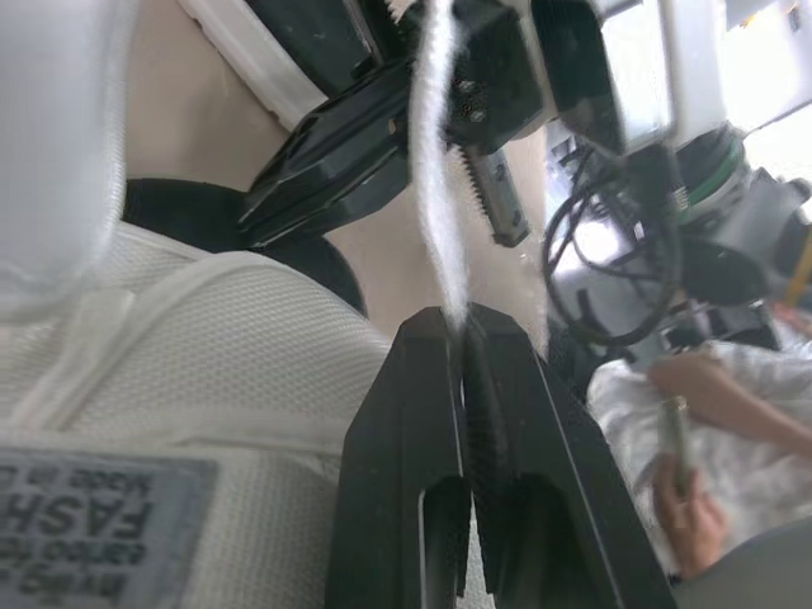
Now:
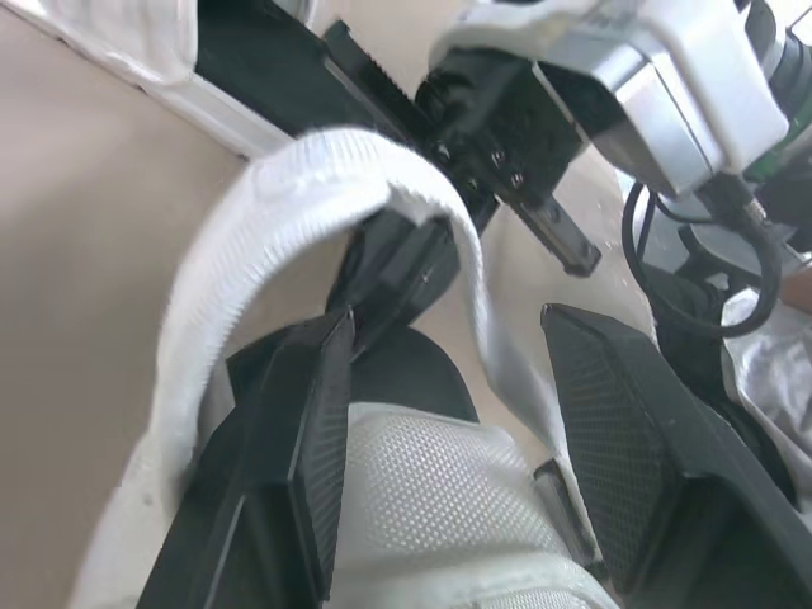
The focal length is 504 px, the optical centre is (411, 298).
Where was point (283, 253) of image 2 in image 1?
moved
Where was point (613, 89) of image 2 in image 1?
[598, 16]
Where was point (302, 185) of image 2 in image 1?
moved
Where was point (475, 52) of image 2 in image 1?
out of view
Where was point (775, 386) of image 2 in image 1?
[621, 448]
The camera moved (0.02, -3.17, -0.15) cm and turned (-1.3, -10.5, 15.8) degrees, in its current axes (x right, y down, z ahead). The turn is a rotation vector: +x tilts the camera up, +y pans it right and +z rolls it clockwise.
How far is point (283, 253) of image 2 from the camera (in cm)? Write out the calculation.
In image 1: it moved, so can't triangulate
Depth by eye ≈ 6.8 cm
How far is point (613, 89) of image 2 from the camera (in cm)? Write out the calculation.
In image 1: (598, 16)
Lens distortion: small
Corrected for the turn = (598, 16) rotated by (1.3, 10.5, -15.8) degrees = (617, -79)
Parallax in y = -79 - 89 = -168 px
Pixels from centre = -79 - 298 = -377 px
Depth = (focal length * move down - pixels from centre * move ahead) / parallax = (504 * (-3.17) - (-377) * (-0.15)) / (-168) = (-1597.68 - 56.55) / (-168) = -1654.23 / (-168) = 9.8 cm
